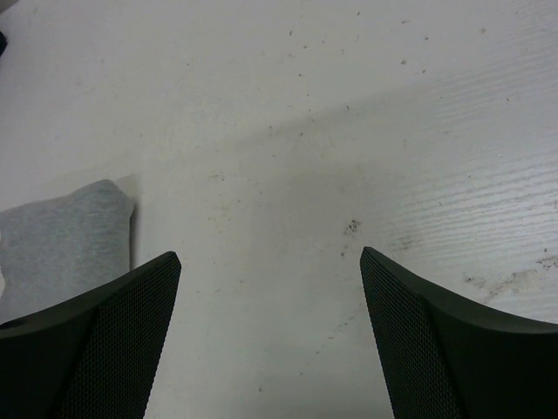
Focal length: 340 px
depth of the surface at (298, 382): 20.5 centimetres.
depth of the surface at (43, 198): 37.3 centimetres.
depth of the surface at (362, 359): 19.1 centimetres.
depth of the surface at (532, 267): 16.6 centimetres.
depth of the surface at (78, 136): 36.6 centimetres.
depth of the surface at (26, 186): 39.3 centimetres.
